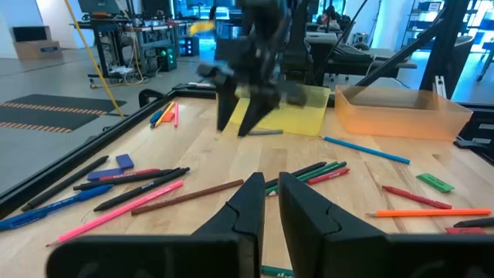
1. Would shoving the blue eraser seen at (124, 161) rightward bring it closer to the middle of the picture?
yes
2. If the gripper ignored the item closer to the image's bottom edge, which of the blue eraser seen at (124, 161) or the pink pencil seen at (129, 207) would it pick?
the blue eraser
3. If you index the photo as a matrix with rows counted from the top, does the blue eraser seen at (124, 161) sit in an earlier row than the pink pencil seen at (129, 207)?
yes
